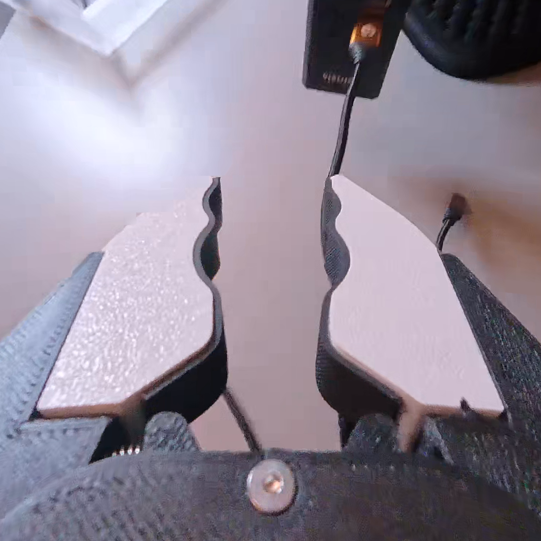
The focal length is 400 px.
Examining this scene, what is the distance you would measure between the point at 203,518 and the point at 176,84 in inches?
14.12

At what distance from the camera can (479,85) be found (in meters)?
0.297

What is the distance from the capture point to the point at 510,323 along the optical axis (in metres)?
0.079

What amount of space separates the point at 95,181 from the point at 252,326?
0.580ft

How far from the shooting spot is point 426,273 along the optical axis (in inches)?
3.51

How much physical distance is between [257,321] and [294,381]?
0.139ft

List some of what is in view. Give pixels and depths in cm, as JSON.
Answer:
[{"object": "grey table", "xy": [115, 144], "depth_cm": 33.0}]

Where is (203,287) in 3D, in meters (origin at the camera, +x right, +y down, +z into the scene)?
(-0.014, 0.003, 0.086)

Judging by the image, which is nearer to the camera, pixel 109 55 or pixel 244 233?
pixel 244 233

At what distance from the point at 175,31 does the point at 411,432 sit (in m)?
0.409

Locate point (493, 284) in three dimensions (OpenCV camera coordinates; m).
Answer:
(0.137, 0.006, 0.253)

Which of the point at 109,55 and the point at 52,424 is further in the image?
the point at 109,55

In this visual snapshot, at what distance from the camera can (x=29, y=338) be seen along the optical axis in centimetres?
7.6

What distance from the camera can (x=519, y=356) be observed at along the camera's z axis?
2.90 inches

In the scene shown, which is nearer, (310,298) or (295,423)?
(295,423)

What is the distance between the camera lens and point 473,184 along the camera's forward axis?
0.900 feet

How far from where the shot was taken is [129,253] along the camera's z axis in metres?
0.094

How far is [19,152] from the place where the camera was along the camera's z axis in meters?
0.342
